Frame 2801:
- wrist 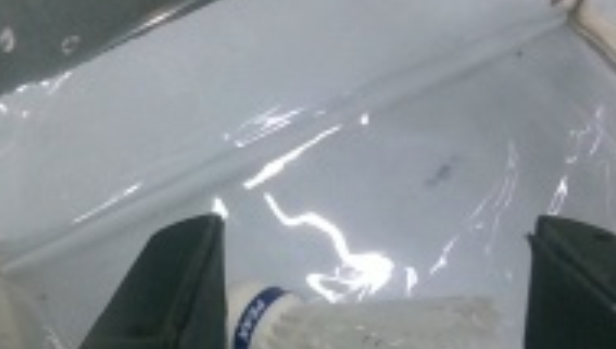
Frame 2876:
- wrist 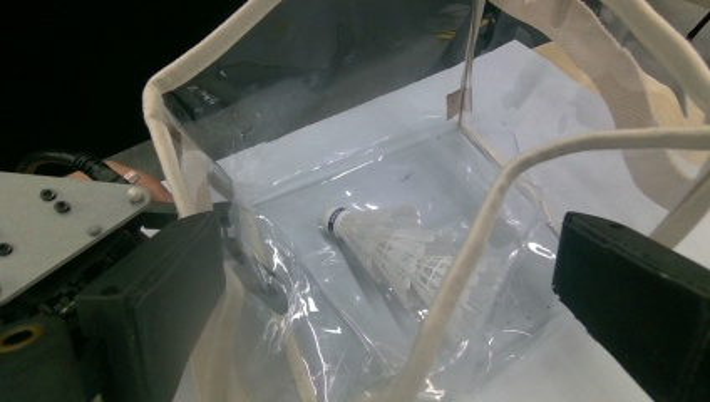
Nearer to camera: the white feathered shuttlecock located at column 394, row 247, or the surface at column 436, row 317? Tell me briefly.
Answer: Should be the surface at column 436, row 317.
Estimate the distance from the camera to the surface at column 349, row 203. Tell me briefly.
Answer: About 34.6 centimetres from the camera.
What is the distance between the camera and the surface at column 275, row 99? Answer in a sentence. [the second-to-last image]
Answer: I'd estimate 27.4 centimetres.
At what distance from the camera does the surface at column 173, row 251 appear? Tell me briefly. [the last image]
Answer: 7.0 centimetres or so.
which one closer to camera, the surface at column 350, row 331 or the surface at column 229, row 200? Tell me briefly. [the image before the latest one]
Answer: The surface at column 350, row 331, it seems.
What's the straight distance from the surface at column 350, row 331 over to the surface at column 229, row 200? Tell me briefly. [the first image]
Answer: Somewhere around 7.0 centimetres.
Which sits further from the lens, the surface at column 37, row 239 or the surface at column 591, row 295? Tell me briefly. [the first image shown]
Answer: The surface at column 37, row 239, by depth.
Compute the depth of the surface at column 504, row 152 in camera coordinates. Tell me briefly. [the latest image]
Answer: Close to 35.7 centimetres.
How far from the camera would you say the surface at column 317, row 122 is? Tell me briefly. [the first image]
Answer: Estimated at 26.6 centimetres.
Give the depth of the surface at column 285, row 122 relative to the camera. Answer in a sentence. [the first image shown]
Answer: The surface at column 285, row 122 sits about 26.7 centimetres away.
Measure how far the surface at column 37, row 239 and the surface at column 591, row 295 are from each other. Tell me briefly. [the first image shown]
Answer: About 21.4 centimetres.
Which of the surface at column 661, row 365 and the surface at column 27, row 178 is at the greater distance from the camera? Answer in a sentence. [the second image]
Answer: The surface at column 27, row 178 is the farther one.
